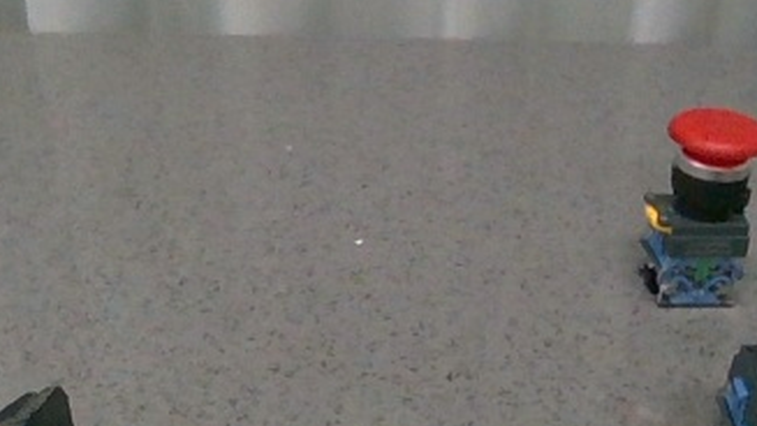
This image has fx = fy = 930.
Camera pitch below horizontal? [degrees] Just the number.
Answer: 29
